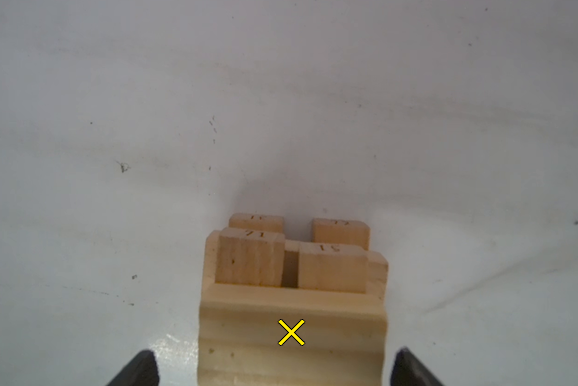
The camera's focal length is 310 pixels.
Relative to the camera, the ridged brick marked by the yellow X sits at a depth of 10 centimeters.
